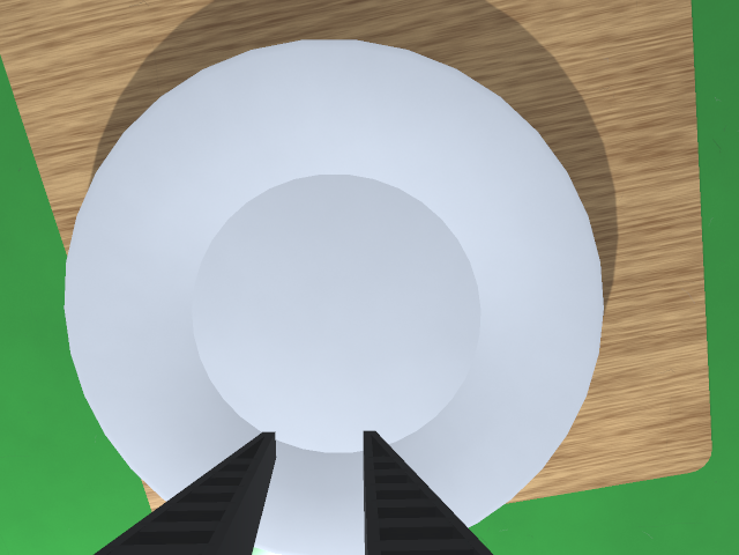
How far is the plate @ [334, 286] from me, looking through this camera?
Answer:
20.2 centimetres
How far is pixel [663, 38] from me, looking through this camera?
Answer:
18.5 centimetres
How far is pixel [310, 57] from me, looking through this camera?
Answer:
17.1 centimetres
